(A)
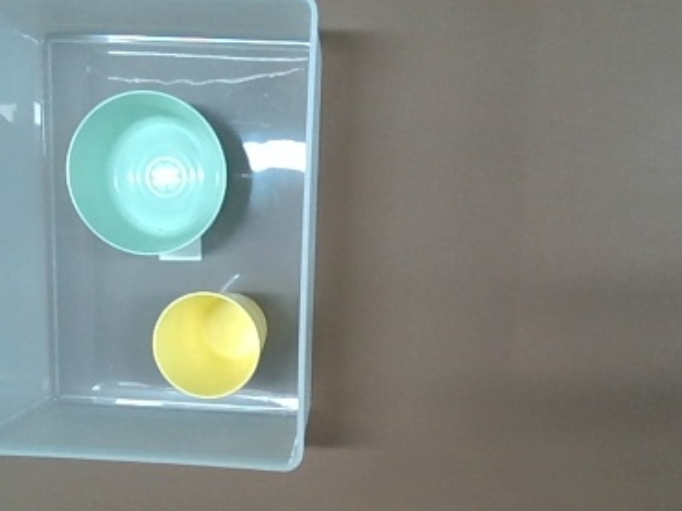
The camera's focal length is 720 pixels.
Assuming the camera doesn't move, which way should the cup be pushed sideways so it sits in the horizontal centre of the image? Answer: right
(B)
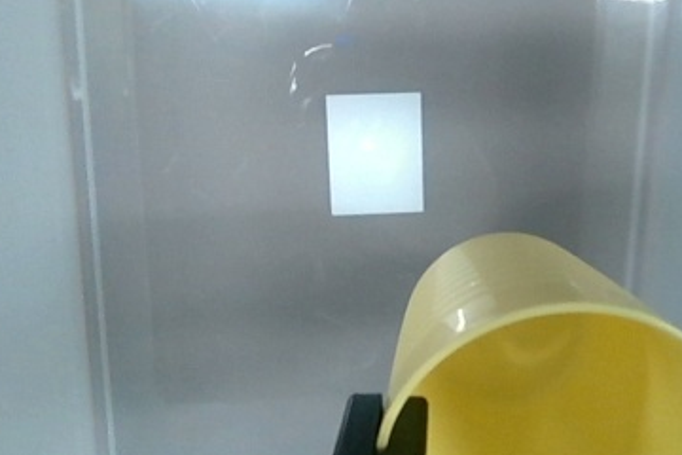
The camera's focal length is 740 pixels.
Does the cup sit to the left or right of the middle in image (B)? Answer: right
